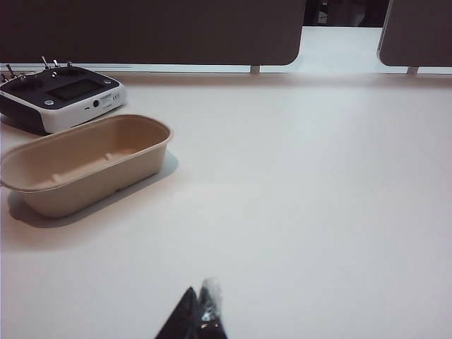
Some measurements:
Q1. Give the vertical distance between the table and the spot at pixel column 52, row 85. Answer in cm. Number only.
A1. 5.1

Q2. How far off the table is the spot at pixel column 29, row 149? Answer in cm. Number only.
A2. 4.3

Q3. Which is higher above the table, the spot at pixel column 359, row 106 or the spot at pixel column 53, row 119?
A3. spot at pixel column 53, row 119

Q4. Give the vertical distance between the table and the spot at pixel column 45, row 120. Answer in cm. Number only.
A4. 2.5

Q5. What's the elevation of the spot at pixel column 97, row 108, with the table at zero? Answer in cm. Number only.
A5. 1.7

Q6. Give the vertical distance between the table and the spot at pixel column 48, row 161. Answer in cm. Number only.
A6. 2.3

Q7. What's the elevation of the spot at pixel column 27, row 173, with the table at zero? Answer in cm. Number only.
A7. 2.0

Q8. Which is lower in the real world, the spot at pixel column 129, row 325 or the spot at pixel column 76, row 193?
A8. spot at pixel column 129, row 325

